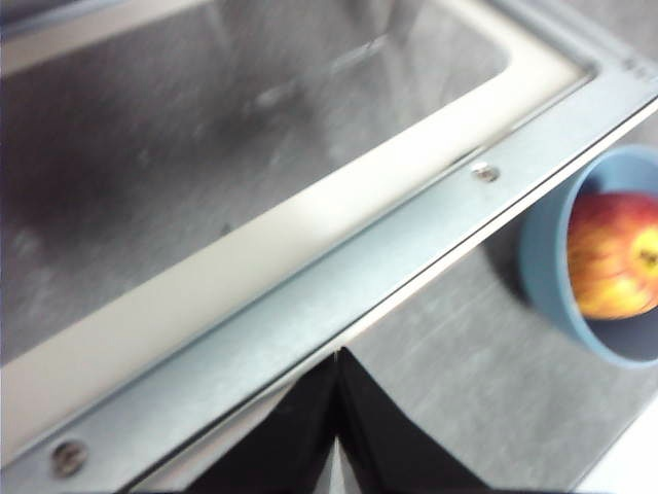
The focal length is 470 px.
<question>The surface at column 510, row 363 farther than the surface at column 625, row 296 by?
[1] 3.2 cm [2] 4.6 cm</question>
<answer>2</answer>
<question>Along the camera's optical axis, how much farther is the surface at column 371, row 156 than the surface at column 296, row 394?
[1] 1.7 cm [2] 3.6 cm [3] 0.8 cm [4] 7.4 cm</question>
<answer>4</answer>
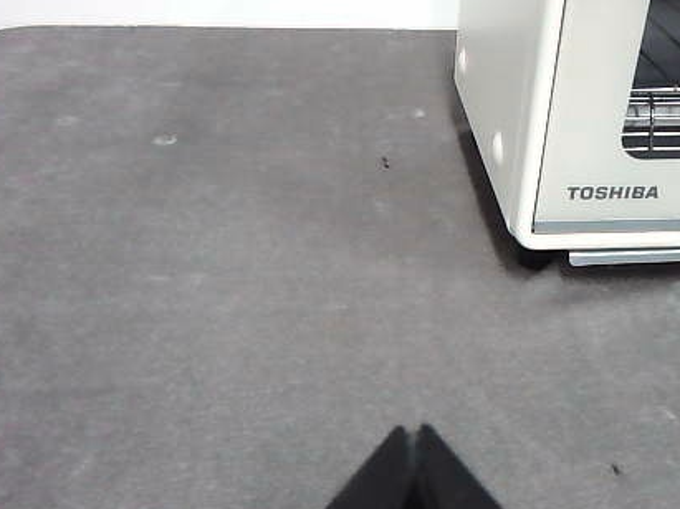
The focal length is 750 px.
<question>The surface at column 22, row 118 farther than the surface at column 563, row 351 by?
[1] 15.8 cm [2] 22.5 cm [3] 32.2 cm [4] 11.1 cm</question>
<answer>2</answer>
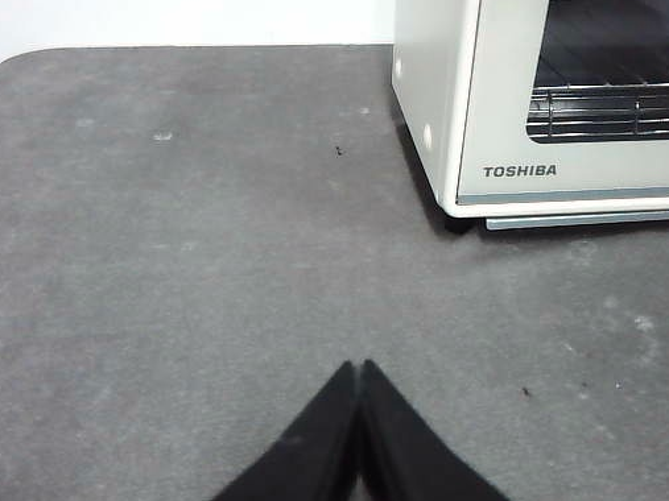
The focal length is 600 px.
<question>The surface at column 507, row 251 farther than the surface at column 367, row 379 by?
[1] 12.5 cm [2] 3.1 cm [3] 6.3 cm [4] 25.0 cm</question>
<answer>4</answer>
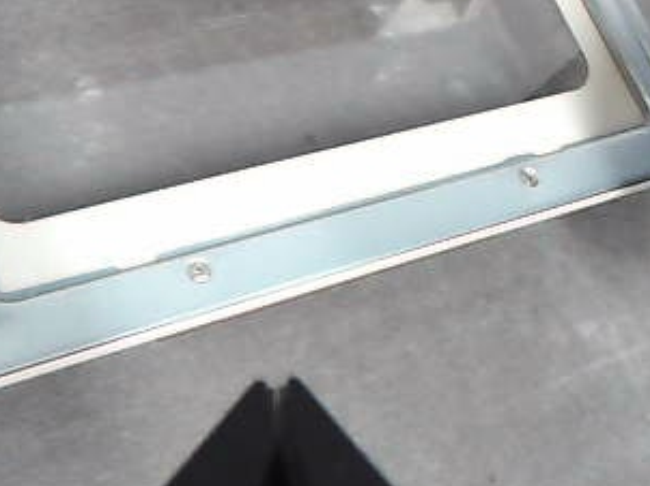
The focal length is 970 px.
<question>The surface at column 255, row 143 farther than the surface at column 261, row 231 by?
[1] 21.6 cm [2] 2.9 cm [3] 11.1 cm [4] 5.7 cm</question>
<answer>4</answer>
